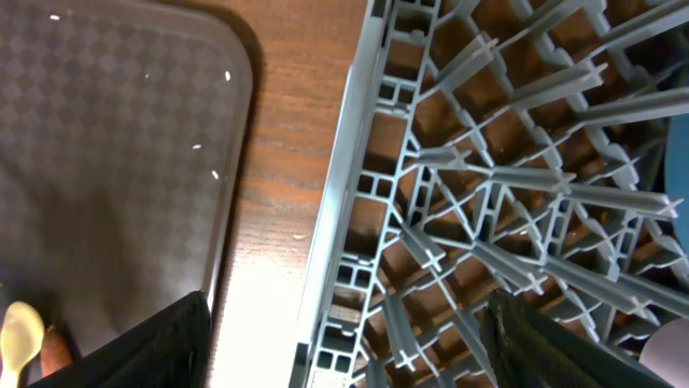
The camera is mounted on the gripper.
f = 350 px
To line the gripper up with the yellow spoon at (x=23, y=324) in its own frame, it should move 25 cm to the left and 13 cm down.
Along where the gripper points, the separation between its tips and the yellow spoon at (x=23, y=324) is 13 cm.
